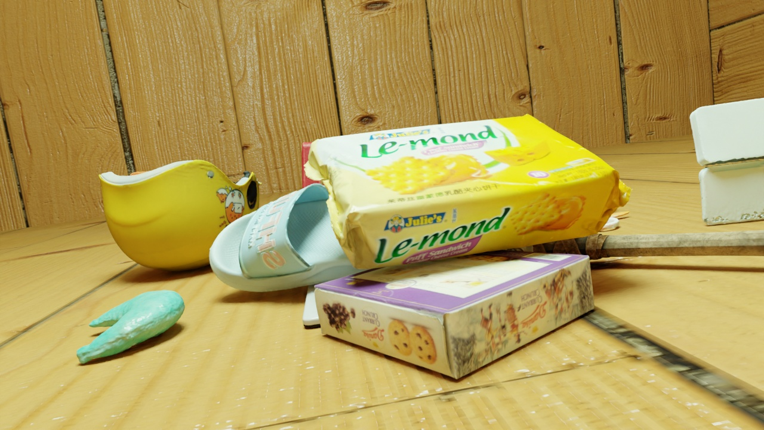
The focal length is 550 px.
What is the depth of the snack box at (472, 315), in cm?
39.9
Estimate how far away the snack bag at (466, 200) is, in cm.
46.2
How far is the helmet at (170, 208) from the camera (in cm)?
79.6
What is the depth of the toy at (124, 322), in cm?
47.5
